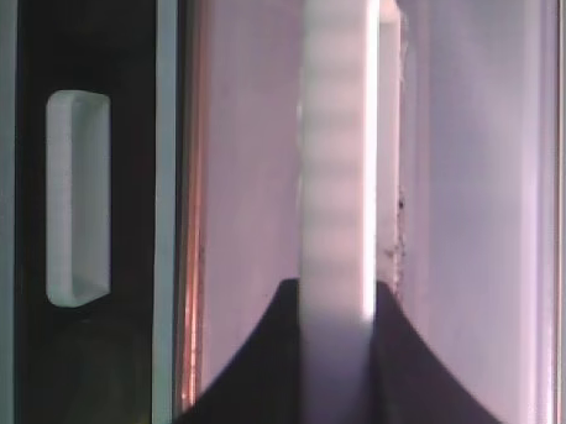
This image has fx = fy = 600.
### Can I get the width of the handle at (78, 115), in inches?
Approx. 1.2 inches.

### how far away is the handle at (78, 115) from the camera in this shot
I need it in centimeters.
Approx. 29.5 centimeters.

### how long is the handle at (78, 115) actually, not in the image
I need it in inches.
Approx. 4.0 inches.

